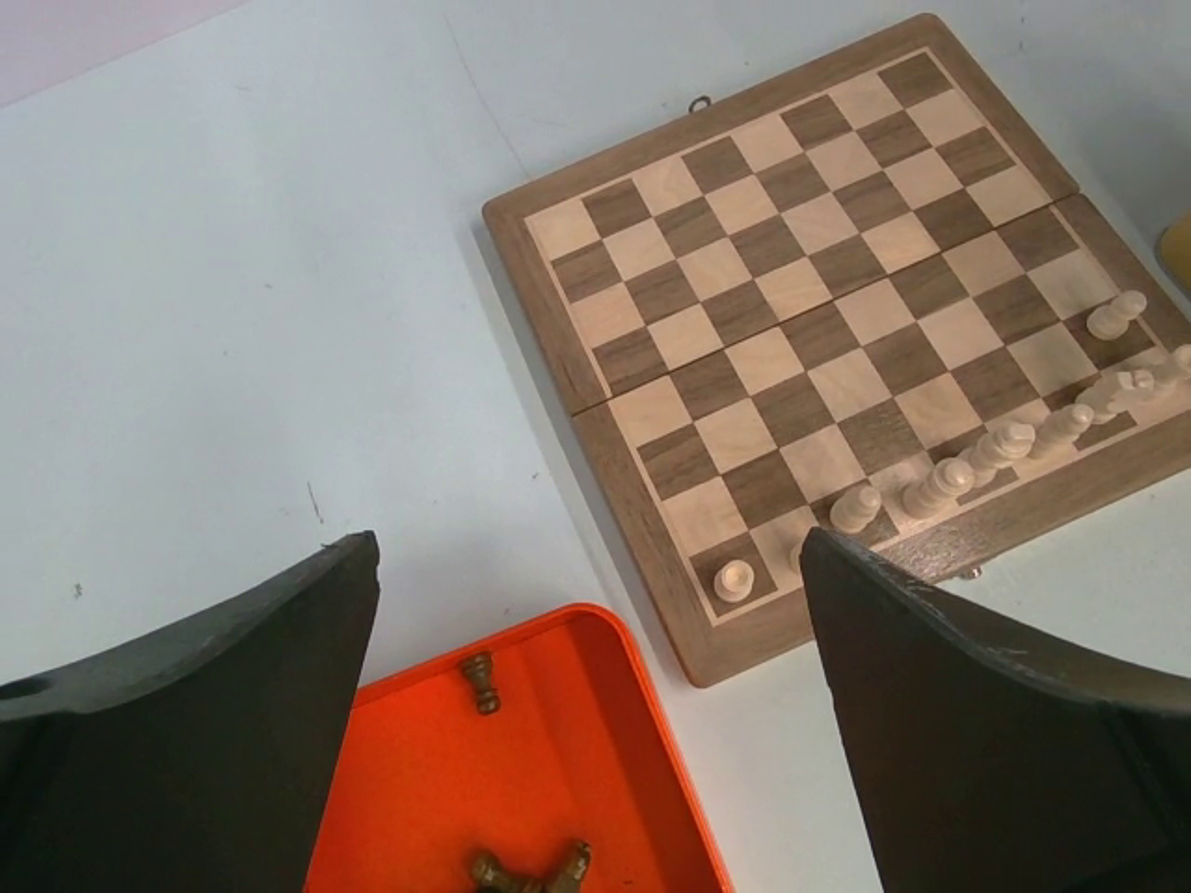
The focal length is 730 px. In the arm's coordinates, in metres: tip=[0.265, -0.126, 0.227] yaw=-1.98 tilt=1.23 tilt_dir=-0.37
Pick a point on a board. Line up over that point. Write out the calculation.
Board: at (791, 293)
Where the gripper would land: (655, 636)
Gap right in the picture ≈ 0.077 m
Gap up in the picture ≈ 0.166 m
Picture right, in the arm's axes = (cos(yaw), sin(yaw)) = (cos(-1.98), sin(-1.98)) = (-0.398, -0.917)
Picture up, in the arm's axes = (-sin(yaw), cos(yaw)) = (0.917, -0.398)
Move = gap right × picture right + gap up × picture up = 0.077 × (-0.398, -0.917) + 0.166 × (0.917, -0.398) = (0.122, -0.137) m
New position = tip + move = (0.265, -0.126) + (0.122, -0.137) = (0.387, -0.263) m
Length of the move = √(0.122² + (-0.137)²) = 0.183 m
Lined up already (within 0.02 m)? 0.183 ≥ 0.02, so no
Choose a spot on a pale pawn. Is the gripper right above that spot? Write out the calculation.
Pale pawn: at (1110, 320)
Where the gripper would land: (655, 636)
Gap right in the picture ≈ 0.220 m
Gap up in the picture ≈ 0.136 m
Picture right, in the arm's axes = (cos(yaw), sin(yaw)) = (cos(-1.98), sin(-1.98)) = (-0.398, -0.917)
Picture up, in the arm's axes = (-sin(yaw), cos(yaw)) = (0.917, -0.398)
Move = gap right × picture right + gap up × picture up = 0.220 × (-0.398, -0.917) + 0.136 × (0.917, -0.398) = (0.037, -0.256) m
New position = tip + move = (0.265, -0.126) + (0.037, -0.256) = (0.302, -0.382) m
Length of the move = √(0.037² + (-0.256)²) = 0.259 m
Lined up (within 0.02 m)? 0.259 ≥ 0.02, so no
